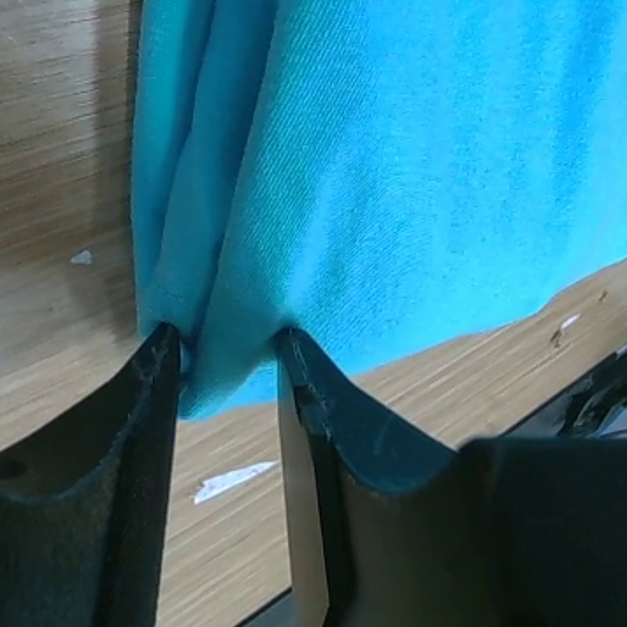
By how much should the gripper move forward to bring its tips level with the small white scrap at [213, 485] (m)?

0.007 m.

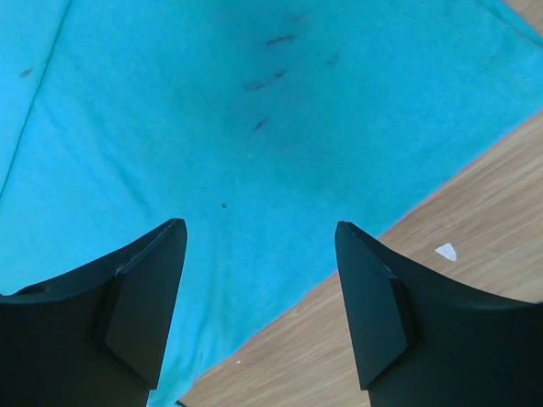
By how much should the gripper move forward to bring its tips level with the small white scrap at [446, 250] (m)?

0.024 m.

